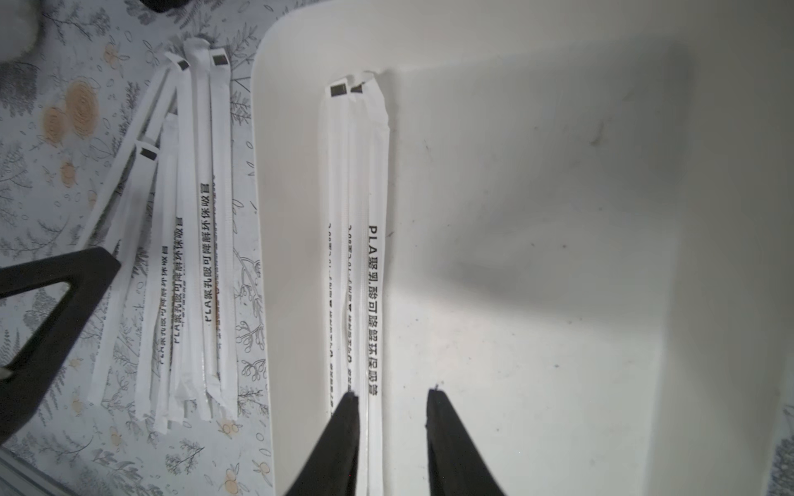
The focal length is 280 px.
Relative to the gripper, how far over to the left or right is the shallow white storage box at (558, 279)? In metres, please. Right by 0.076 m
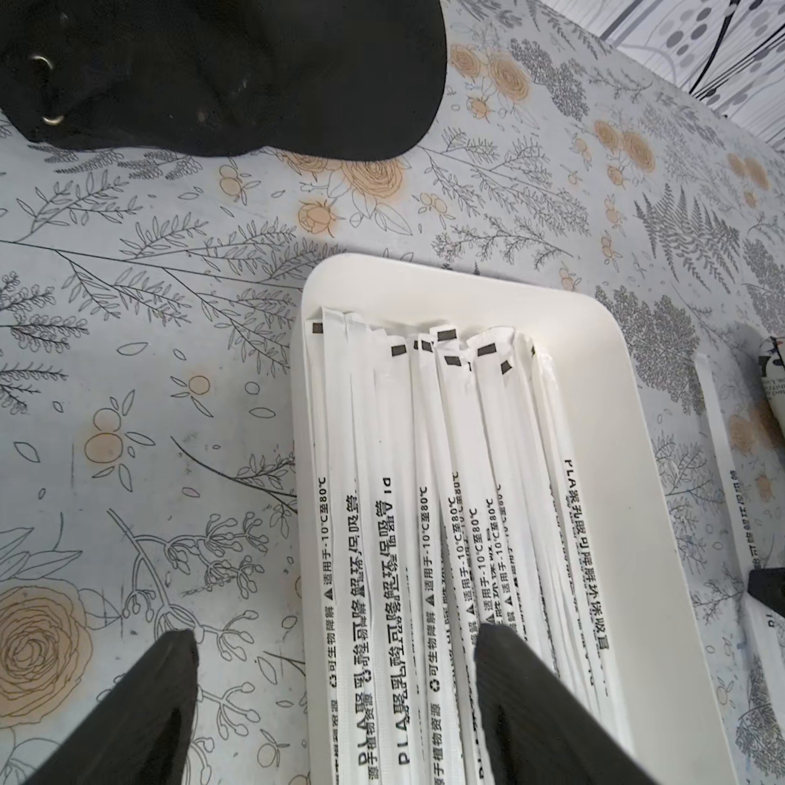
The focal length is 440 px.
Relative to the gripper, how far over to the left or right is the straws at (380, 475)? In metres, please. Right by 0.023 m
